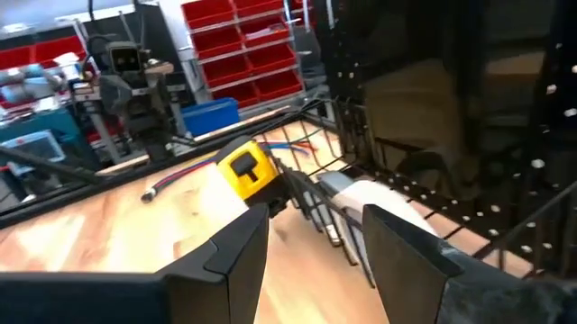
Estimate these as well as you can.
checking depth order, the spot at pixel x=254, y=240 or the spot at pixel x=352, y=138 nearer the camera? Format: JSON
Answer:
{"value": "spot at pixel x=254, y=240"}
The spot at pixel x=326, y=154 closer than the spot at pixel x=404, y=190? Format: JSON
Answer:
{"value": false}
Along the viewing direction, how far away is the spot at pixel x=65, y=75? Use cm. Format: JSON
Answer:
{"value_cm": 212.0}
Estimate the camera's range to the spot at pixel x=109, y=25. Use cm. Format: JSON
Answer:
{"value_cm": 346.8}
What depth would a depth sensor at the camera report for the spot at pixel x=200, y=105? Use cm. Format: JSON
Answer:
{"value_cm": 281.6}
